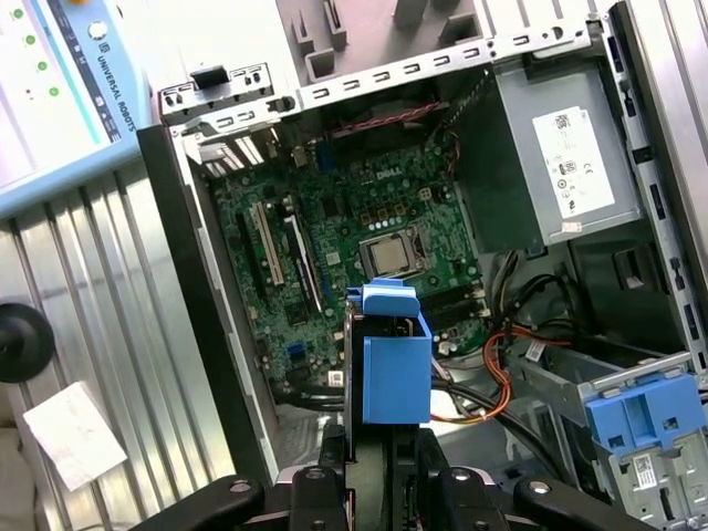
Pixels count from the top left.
Let's figure out how wide the white card at pixel [68, 425] is.
about 68 mm
How long is the white card at pixel [68, 425] please?
about 97 mm
Estimate how far from the lens the white card at pixel [68, 425] is.
about 455 mm
